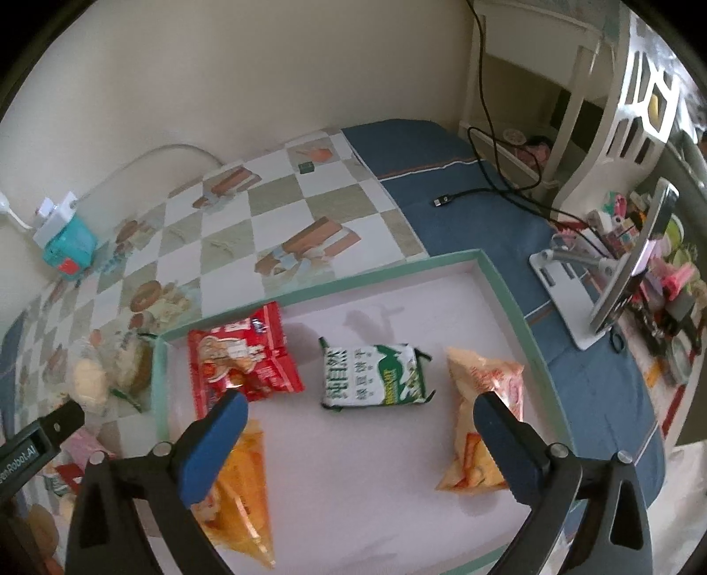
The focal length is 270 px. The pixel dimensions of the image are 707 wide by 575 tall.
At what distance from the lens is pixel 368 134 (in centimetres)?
36.1

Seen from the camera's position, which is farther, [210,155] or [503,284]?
[210,155]

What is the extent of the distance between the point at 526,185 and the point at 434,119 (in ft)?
0.751

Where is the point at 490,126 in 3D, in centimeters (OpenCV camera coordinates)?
(25.6, -35.9, 38.9)

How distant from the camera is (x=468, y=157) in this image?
0.332 m

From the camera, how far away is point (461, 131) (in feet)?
1.282

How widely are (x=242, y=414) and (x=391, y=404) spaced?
99 millimetres

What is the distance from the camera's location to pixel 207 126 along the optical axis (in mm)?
283

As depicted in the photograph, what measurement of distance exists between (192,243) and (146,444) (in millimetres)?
226

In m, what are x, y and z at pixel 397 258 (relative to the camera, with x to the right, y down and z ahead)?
(0.036, -0.050, 0.247)

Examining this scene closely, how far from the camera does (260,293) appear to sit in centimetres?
23.4

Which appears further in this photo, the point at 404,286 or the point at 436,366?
the point at 404,286

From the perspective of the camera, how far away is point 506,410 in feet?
0.271

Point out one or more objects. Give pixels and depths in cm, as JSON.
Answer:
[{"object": "tray", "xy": [504, 294], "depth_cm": 19.5}, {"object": "biscuit pack", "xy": [374, 375], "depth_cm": 17.1}]

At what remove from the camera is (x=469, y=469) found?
0.131 meters

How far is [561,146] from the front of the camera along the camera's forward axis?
0.791 feet

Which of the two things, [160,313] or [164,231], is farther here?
[164,231]

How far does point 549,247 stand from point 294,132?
401 mm
